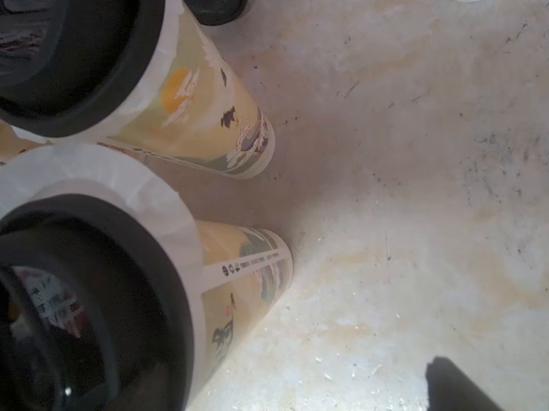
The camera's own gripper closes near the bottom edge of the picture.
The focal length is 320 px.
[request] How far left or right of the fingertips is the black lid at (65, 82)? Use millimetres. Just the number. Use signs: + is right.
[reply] -81
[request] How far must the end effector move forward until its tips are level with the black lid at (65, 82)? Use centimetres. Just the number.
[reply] 5.6
